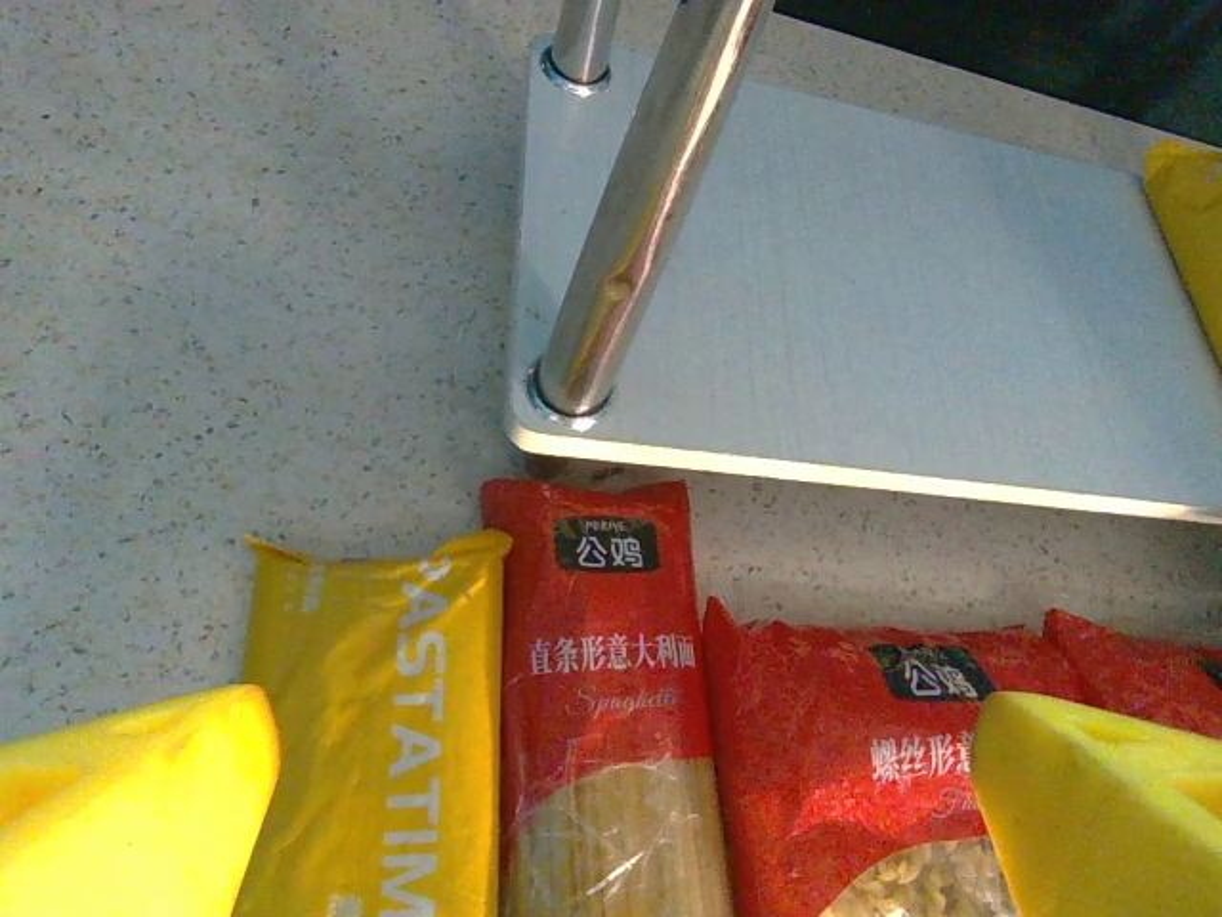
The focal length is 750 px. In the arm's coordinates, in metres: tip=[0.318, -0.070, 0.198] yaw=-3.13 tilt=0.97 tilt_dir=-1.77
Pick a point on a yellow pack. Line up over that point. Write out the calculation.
Yellow pack: at (371, 654)
Spot straight below the gripper: (472, 785)
Offset right in the image ≈ -0.036 m
Offset up in the image ≈ 0.038 m
Image right, in the arm's axes = (cos(yaw), sin(yaw)) = (cos(-3.13), sin(-3.13)) = (-1.000, -0.012)
Image up, in the arm's axes = (-sin(yaw), cos(yaw)) = (0.012, -1.000)
Move = offset right × image right + offset up × image up = -0.036 × (-1.000, -0.012) + 0.038 × (0.012, -1.000) = (0.036, -0.038) m
Target = tip + move = (0.318, -0.070) + (0.036, -0.038) = (0.354, -0.108) m
Distance to move = √(0.036² + (-0.038)²) = 0.052 m
Lined up already (within 0.02 m)? 0.052 ≥ 0.02, so no
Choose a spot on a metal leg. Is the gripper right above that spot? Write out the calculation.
Metal leg: at (711, 39)
Spot straight below the gripper: (472, 785)
Offset right in the image ≈ 0.018 m
Offset up in the image ≈ 0.136 m
Image right, in the arm's axes = (cos(yaw), sin(yaw)) = (cos(-3.13), sin(-3.13)) = (-1.000, -0.012)
Image up, in the arm's axes = (-sin(yaw), cos(yaw)) = (0.012, -1.000)
Move = offset right × image right + offset up × image up = 0.018 × (-1.000, -0.012) + 0.136 × (0.012, -1.000) = (-0.016, -0.136) m
Target = tip + move = (0.318, -0.070) + (-0.016, -0.136) = (0.302, -0.206) m
Distance to move = √((-0.016)² + (-0.136)²) = 0.137 m
Lined up (within 0.02 m)? 0.137 ≥ 0.02, so no
